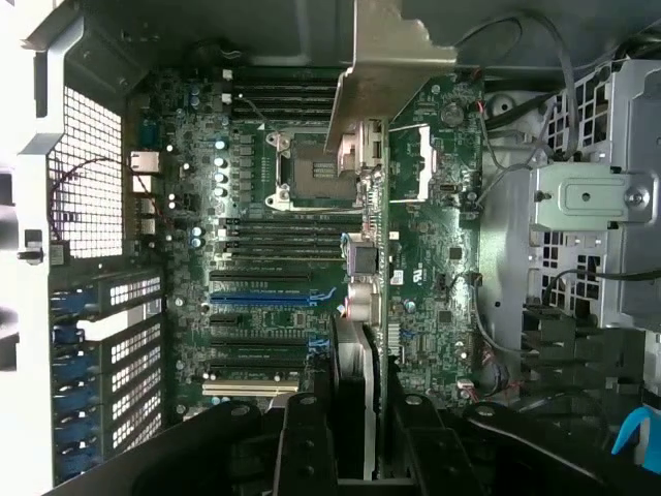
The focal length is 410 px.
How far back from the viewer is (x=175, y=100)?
364 mm

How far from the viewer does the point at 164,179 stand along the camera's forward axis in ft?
1.196

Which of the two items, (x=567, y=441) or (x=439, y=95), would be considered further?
(x=439, y=95)

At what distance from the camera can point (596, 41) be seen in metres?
0.307

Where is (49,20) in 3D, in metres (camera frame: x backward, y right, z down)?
(-0.220, -0.153, -0.127)

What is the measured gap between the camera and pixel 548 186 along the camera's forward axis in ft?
0.947

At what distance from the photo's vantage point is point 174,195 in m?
0.358

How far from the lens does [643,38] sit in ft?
0.986

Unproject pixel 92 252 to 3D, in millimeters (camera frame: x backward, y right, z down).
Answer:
(-285, -168, 0)

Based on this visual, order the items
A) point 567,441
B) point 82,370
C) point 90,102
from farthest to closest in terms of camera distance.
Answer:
1. point 90,102
2. point 82,370
3. point 567,441

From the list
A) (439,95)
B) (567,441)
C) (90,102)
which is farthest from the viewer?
(439,95)

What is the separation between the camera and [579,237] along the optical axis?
1.062 ft

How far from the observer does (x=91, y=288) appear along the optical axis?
0.262 metres

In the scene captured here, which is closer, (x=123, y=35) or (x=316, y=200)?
(x=123, y=35)

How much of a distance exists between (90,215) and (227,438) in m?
0.251

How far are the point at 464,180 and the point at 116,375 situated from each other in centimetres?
32.3

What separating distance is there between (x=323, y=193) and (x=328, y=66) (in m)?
0.114

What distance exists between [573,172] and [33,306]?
13.98 inches

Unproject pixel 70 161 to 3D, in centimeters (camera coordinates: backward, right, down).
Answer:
(-26.1, -16.8, -5.9)

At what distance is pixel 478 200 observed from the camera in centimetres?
36.6

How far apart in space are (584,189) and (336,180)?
193mm

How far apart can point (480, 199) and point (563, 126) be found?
0.093 m
